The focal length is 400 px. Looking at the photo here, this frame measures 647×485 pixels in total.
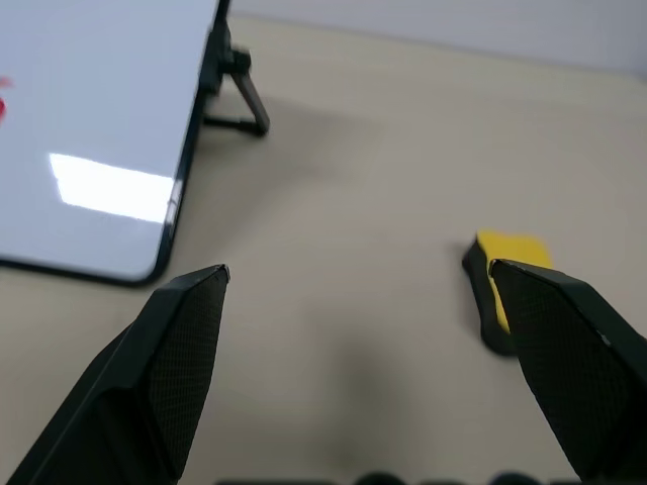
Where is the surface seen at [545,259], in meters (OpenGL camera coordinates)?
(0.111, -0.008, -0.193)

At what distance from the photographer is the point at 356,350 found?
0.16 meters

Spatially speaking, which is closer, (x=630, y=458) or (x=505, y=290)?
(x=630, y=458)

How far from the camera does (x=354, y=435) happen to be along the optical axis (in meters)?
0.14

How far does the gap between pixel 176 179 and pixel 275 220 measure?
5.5 cm

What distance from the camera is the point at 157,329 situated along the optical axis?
0.07 meters

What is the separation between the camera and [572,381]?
0.07 meters

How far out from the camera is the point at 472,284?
0.650 ft

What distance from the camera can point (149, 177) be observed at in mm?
180

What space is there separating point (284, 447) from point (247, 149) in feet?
0.60

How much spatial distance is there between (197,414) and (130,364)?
0.081 ft

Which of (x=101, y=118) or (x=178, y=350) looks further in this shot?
(x=101, y=118)

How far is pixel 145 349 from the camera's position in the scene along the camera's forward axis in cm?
6.3

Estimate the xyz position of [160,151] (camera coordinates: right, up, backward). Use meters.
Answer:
(-0.073, 0.042, -0.184)

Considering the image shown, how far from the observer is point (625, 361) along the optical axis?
0.06 metres

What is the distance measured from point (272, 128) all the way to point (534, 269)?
223mm

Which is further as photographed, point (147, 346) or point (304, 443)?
point (304, 443)
